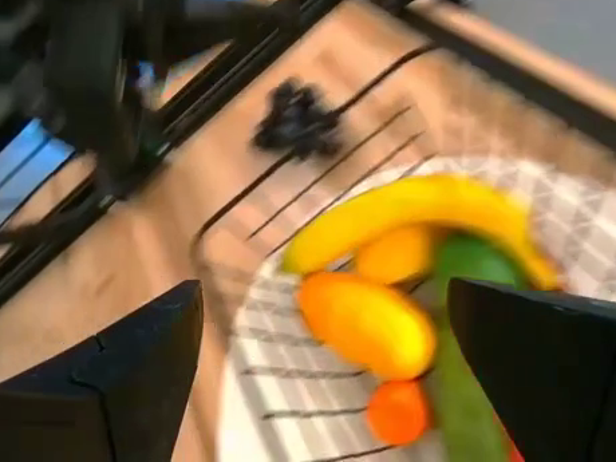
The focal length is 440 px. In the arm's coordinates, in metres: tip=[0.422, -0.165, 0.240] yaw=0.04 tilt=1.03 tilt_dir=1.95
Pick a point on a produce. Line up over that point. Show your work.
Produce: at (346, 342)
Going straight down, the gripper lands at: (476, 415)
Gap right in the image ≈ -0.072 m
Gap up in the image ≈ 0.051 m
Image right, in the arm's axes = (cos(yaw), sin(yaw)) = (cos(0.04), sin(0.04)) = (0.999, 0.040)
Image up, in the arm's axes = (-sin(yaw), cos(yaw)) = (-0.040, 0.999)
Move = gap right × image right + gap up × image up = -0.072 × (0.999, 0.040) + 0.051 × (-0.040, 0.999) = (-0.074, 0.048) m
Target = tip + move = (0.422, -0.165) + (-0.074, 0.048) = (0.348, -0.117) m
Distance to move = √((-0.074)² + 0.048²) = 0.088 m
Lined up before moving (within 0.02 m)? 0.088 ≥ 0.02, so no
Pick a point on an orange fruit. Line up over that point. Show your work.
Orange fruit: at (367, 322)
Going straight down, the gripper lands at: (476, 415)
Gap right in the image ≈ -0.054 m
Gap up in the image ≈ 0.061 m
Image right, in the arm's axes = (cos(yaw), sin(yaw)) = (cos(0.04), sin(0.04)) = (0.999, 0.040)
Image up, in the arm's axes = (-sin(yaw), cos(yaw)) = (-0.040, 0.999)
Move = gap right × image right + gap up × image up = -0.054 × (0.999, 0.040) + 0.061 × (-0.040, 0.999) = (-0.056, 0.059) m
Target = tip + move = (0.422, -0.165) + (-0.056, 0.059) = (0.366, -0.106) m
Distance to move = √((-0.056)² + 0.059²) = 0.081 m
Lined up before moving (within 0.02 m)? 0.081 ≥ 0.02, so no
